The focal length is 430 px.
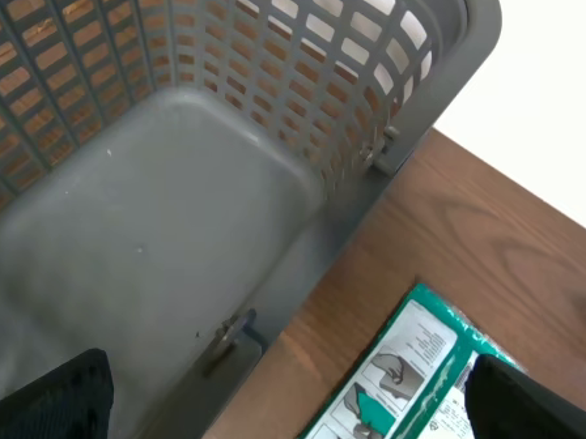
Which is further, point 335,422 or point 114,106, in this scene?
point 114,106

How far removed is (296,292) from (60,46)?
30.3cm

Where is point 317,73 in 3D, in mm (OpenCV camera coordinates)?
(21, -127, 373)

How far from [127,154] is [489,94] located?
1.364ft

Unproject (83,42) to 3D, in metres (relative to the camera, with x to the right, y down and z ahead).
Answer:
(-0.178, -0.150, 0.360)

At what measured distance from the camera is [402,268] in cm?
47.1

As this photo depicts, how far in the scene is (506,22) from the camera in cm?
42.5

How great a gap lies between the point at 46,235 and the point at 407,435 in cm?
39.6

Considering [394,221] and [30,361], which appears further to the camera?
[394,221]

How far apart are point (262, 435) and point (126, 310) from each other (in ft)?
0.564

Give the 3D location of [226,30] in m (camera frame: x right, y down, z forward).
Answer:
(-0.062, -0.177, 0.400)

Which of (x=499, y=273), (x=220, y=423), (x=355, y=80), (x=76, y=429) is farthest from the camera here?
(x=499, y=273)

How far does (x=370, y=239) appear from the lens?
0.481m

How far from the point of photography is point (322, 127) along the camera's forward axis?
16.55 inches

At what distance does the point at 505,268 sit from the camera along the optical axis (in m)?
0.493

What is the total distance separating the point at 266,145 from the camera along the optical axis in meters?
0.494

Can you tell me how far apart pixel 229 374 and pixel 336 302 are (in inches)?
11.49

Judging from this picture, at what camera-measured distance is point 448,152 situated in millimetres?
554

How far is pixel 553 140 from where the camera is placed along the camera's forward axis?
48.2 centimetres

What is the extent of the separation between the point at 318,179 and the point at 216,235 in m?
0.130

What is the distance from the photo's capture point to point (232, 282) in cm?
42.9

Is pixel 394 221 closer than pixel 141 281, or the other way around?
pixel 141 281

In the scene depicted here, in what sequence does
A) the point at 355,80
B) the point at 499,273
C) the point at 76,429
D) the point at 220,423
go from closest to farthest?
the point at 76,429
the point at 355,80
the point at 220,423
the point at 499,273
